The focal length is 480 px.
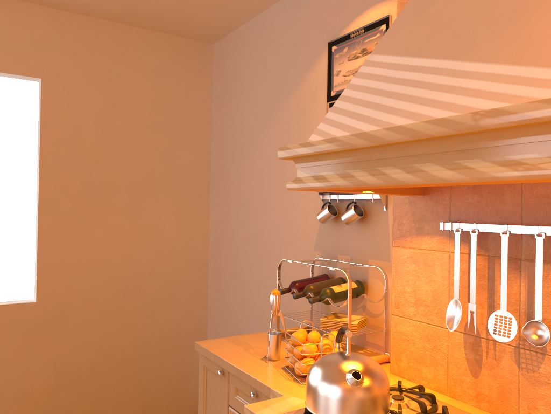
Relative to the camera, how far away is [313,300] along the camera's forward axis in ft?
6.47

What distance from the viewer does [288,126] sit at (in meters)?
2.68

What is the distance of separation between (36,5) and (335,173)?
2530 mm

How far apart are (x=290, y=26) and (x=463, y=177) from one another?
6.58 feet

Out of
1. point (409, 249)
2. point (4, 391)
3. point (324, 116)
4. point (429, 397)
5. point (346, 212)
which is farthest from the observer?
point (4, 391)

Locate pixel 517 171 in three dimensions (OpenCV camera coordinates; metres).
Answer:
(0.43, -0.06, 0.85)

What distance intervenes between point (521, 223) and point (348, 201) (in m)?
0.93

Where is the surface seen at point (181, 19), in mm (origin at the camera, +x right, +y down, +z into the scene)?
(-610, -1208, 3083)

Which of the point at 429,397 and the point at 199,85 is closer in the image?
the point at 429,397

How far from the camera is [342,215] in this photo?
2137 millimetres

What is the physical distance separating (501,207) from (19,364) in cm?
279

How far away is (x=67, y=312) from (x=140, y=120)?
1331 millimetres

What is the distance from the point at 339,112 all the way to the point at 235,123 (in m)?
1.90

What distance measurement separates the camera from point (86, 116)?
3054 millimetres

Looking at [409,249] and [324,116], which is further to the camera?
[324,116]

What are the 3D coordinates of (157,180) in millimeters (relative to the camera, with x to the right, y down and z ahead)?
(-818, -184, 3305)

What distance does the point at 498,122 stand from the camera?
858 millimetres

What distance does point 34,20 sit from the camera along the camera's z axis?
289cm

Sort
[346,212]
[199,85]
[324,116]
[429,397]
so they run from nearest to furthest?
[429,397] → [346,212] → [324,116] → [199,85]

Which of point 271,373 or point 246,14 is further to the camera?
point 246,14

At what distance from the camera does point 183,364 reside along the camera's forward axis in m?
3.42

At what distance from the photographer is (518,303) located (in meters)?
1.39

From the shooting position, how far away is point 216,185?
344 cm
